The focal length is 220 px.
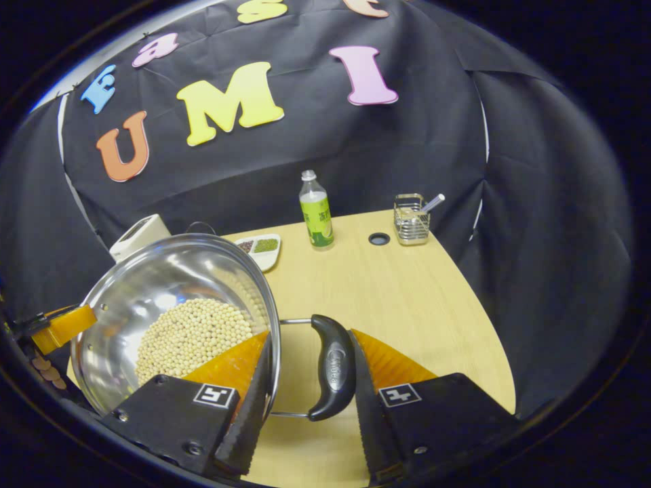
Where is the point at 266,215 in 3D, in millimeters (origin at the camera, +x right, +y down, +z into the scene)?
(-221, -121, 788)

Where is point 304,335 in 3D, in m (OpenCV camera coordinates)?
(-0.033, 0.176, 0.341)

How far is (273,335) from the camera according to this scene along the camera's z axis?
0.377 feet

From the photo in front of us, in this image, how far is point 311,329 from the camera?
0.35 m

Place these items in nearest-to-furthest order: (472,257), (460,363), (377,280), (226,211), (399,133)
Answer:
(460,363) < (377,280) < (399,133) < (226,211) < (472,257)

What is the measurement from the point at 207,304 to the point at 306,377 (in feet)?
0.64

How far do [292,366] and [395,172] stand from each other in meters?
0.72

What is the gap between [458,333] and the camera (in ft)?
0.94

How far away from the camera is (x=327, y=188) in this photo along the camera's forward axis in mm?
743

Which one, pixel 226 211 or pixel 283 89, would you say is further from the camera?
pixel 226 211

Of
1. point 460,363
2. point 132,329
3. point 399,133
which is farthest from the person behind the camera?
point 399,133

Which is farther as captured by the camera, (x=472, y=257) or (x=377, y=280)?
(x=472, y=257)

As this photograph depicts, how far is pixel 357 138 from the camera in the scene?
0.64 m

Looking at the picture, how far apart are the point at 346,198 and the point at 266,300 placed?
26.85 inches

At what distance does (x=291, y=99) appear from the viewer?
21.82 inches

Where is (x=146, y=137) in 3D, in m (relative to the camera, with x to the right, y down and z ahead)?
(-0.656, -0.471, 0.512)

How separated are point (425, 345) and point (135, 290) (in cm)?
42.6

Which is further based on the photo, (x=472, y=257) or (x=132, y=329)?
(x=472, y=257)

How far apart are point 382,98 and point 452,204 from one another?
0.54 m

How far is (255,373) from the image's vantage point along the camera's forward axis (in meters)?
0.08

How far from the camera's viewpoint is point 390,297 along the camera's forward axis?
0.39 meters

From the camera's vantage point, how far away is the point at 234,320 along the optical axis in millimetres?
194

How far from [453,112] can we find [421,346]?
33.01 inches
